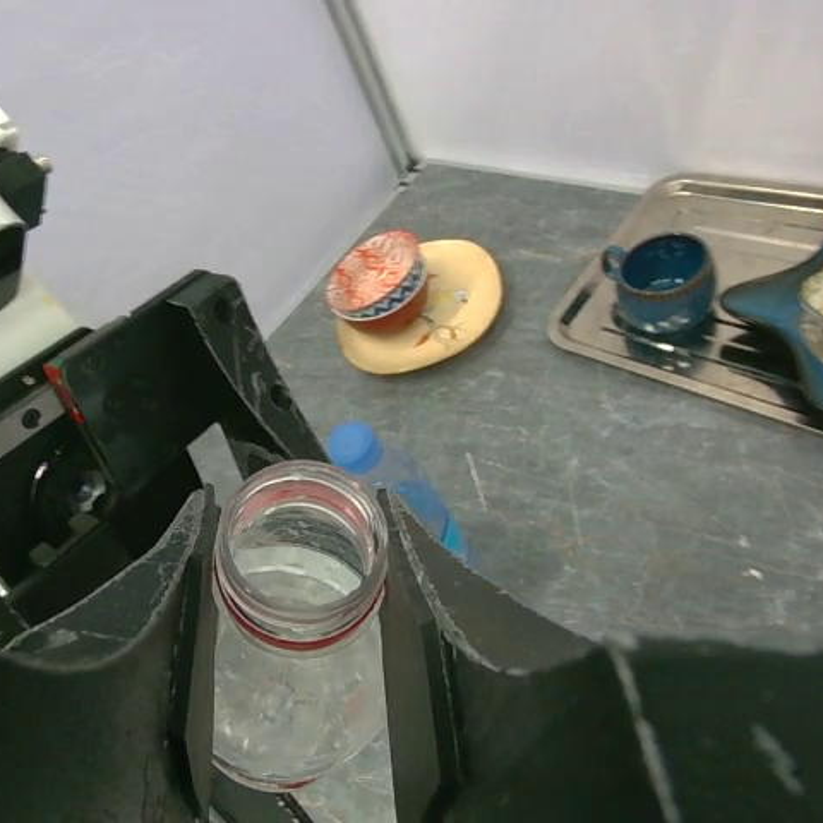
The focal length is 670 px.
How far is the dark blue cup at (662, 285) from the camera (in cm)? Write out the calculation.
Real span ≈ 9.1 cm
Endpoints: (651, 238), (673, 332)
Span in the image = √((673 − 651)² + (332 − 238)²) = 97 px
Depth = focal length × real span ÷ span in the image = 670 × 9.1 ÷ 97 = 62.9 cm
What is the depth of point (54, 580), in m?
0.191
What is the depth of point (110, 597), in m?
0.089
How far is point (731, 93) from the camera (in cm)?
62.6
